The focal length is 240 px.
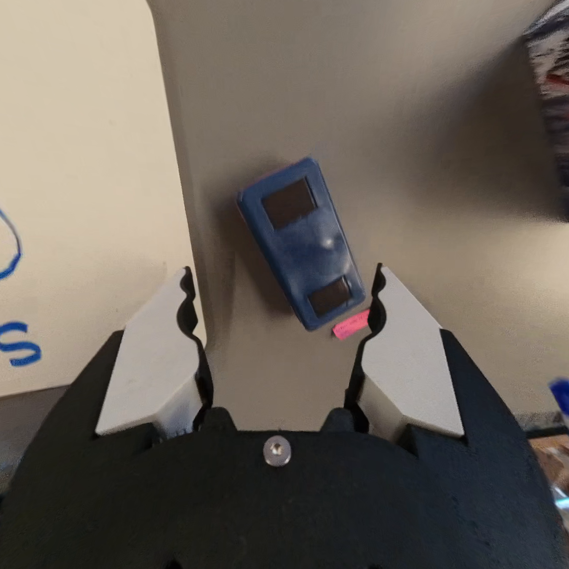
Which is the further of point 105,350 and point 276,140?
point 276,140

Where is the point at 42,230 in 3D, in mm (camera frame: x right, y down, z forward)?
(-143, -32, 141)

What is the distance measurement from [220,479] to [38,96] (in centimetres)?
19.4

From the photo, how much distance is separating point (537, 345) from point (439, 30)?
1.175 feet

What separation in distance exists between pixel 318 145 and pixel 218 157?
6.9 cm

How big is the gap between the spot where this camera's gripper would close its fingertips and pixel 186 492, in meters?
0.122

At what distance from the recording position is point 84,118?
13.1 centimetres

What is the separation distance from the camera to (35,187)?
5.31 inches

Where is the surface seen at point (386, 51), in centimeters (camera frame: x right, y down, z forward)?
(6.9, -15.6, 16.0)

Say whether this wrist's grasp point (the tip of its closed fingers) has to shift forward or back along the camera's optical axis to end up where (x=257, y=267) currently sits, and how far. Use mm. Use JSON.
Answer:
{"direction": "forward", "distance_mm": 30}

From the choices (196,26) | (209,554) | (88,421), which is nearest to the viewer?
(209,554)

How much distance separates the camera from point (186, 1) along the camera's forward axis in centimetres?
12.8

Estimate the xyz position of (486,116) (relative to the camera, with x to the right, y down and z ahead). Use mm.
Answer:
(163, -135, 192)

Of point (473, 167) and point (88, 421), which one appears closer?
point (88, 421)

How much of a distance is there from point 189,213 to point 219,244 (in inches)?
1.09

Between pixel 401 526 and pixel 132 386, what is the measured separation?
69 mm

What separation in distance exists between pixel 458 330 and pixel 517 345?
105 mm

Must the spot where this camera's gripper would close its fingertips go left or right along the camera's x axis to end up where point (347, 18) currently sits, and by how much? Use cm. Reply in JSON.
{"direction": "right", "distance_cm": 4.0}

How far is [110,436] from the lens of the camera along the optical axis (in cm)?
5.7

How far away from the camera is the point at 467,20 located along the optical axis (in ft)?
0.548

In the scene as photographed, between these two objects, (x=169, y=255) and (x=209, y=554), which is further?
(x=169, y=255)

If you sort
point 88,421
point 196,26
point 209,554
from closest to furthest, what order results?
point 209,554
point 88,421
point 196,26

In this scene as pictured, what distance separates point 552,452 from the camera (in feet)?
5.824

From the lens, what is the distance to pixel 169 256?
0.164 metres

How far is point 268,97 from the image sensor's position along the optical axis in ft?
0.496

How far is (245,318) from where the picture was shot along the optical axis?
19.3cm

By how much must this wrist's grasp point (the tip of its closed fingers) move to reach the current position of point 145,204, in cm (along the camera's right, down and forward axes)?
(-8.8, -3.6, -0.2)
